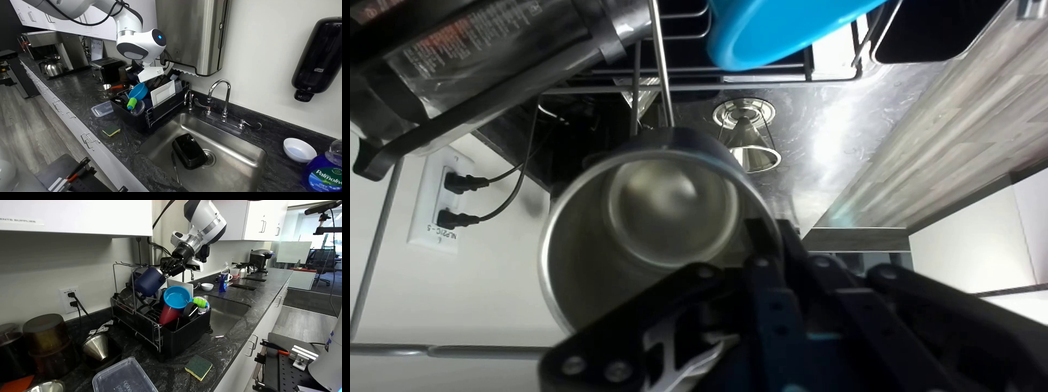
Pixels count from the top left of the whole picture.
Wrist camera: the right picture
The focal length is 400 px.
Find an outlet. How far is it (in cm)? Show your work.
Pixel: (442, 196)
Opposite edges: (430, 248), (453, 149)
Apparent size = sqrt((453 - 430)^2 + (248 - 149)^2) = 102 px
Physical size ≈ 11.8 cm
Depth = focal length * physical size / apparent size = 400 * 11.8 / 102 = 46.3 cm
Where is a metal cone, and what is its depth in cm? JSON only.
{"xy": [752, 149], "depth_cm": 62.3}
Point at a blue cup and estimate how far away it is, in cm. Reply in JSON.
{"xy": [661, 212], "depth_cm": 22.1}
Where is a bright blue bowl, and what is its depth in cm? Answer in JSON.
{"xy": [781, 27], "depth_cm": 17.3}
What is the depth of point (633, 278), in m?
0.204
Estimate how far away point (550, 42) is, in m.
0.226
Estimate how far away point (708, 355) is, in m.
0.120
